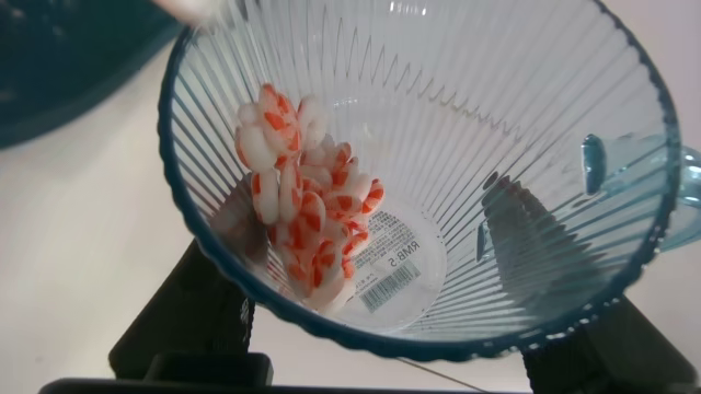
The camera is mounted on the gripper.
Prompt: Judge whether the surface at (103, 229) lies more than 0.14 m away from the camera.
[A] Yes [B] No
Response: [A] Yes

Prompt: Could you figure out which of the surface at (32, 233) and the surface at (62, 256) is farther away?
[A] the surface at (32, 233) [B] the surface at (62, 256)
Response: [B] the surface at (62, 256)

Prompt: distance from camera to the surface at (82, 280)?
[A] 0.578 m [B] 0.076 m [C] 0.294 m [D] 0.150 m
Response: [C] 0.294 m

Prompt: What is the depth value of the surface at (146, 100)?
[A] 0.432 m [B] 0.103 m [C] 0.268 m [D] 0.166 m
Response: [C] 0.268 m

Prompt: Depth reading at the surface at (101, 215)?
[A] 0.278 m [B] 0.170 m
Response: [A] 0.278 m

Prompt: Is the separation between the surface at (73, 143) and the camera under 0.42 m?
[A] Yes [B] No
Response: [A] Yes

